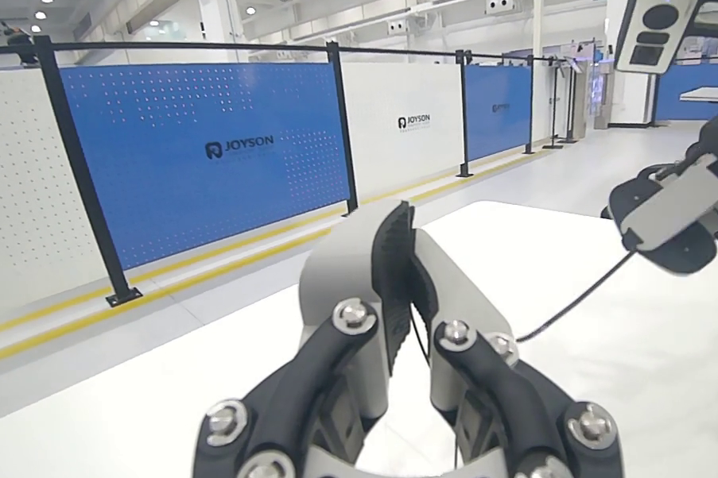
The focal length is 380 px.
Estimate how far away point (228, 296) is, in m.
1.804
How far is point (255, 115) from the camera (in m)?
2.087
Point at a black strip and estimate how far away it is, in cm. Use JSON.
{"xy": [42, 45], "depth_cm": 137.0}
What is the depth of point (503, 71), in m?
3.824
